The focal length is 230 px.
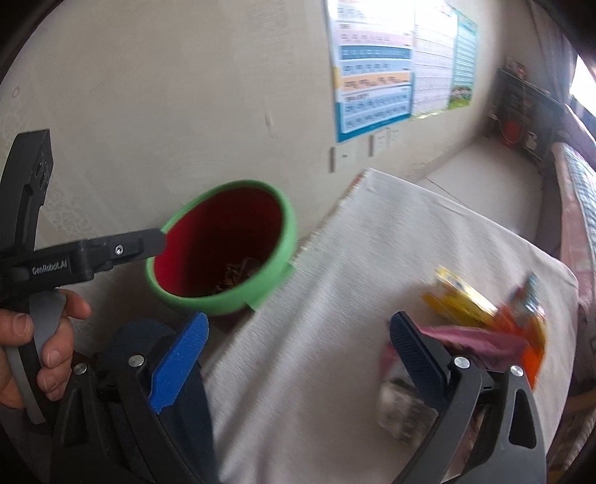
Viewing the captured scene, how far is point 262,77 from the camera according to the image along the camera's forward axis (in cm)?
35.9

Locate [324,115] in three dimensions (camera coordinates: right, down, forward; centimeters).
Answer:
(6.7, -34.6, 50.9)

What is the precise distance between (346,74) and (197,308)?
609 mm

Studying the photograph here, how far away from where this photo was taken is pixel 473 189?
993 mm

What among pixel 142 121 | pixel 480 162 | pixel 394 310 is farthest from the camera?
pixel 480 162

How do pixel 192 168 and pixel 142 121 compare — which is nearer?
pixel 142 121

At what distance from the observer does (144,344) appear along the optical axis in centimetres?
20.1

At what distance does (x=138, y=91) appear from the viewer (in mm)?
243

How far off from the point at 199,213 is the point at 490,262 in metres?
0.519

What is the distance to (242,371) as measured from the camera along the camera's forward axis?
0.230 m

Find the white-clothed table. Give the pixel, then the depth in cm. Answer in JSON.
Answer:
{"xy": [335, 298], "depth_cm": 27.2}

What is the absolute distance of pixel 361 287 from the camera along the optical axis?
277 millimetres

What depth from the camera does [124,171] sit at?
0.321 metres

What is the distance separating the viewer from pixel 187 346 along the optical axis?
0.086m

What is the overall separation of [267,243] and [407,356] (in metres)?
0.399

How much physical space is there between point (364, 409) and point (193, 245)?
1.334 feet

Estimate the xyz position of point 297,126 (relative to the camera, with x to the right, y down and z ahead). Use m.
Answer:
(-0.002, -0.299, 0.490)

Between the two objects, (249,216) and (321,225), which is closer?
(321,225)
